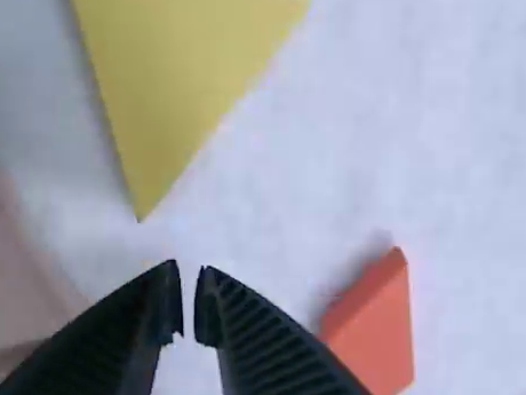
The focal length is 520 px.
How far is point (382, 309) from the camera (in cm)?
16.2
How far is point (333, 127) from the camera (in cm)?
13.8
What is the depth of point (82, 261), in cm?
16.5
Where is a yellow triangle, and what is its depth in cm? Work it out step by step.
Location: (169, 39)
Edge pixels: (95, 74), (308, 9)
Size in the image = √((308 - 95)² + (74 - 9)²) = 223 px
Actual size ≈ 5.5 cm
Depth = focal length · actual size / size in the image = 520 · 5.5 / 223 = 12.8 cm
